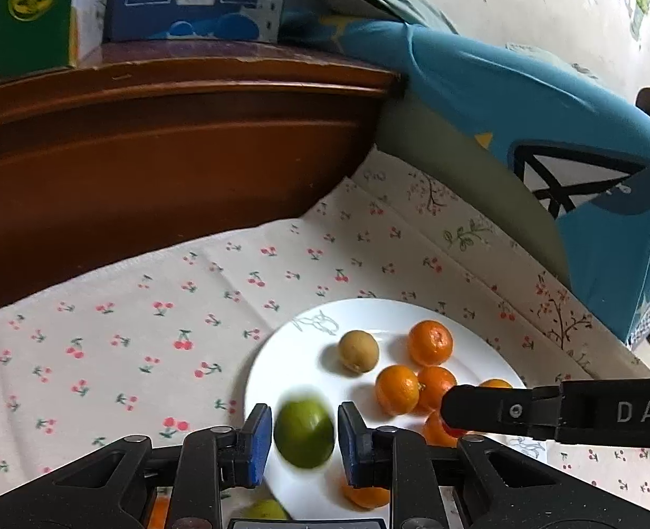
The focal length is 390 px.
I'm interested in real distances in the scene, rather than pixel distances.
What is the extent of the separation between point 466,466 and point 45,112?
314 millimetres

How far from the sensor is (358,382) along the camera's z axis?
9.98 inches

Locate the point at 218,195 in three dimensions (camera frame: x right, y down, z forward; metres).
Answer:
(-0.100, -0.067, 0.361)

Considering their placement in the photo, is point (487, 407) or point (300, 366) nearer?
point (487, 407)

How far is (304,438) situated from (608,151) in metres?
0.278

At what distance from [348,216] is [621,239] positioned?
0.259 m

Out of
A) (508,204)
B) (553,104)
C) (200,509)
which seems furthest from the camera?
(508,204)

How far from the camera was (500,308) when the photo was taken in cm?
31.5

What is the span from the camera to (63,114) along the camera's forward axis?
0.768 ft

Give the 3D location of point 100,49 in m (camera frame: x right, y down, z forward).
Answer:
(-0.239, -0.247, 0.336)

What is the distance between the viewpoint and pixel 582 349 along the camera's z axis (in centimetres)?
26.3

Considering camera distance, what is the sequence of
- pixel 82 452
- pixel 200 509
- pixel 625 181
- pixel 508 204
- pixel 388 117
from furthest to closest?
pixel 388 117, pixel 508 204, pixel 625 181, pixel 82 452, pixel 200 509

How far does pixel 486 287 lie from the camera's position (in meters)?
0.324

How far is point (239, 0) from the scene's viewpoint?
42.8 centimetres

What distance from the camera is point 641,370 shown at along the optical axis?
23.5 cm

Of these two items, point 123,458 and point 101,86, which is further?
point 101,86

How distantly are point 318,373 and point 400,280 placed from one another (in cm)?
14.3

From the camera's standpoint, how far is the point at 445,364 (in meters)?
0.280

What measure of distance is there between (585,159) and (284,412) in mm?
273

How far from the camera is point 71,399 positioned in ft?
0.641

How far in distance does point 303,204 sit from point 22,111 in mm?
294

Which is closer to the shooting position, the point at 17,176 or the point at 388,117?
the point at 17,176

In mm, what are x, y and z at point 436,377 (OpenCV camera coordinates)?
(72, 71, 238)
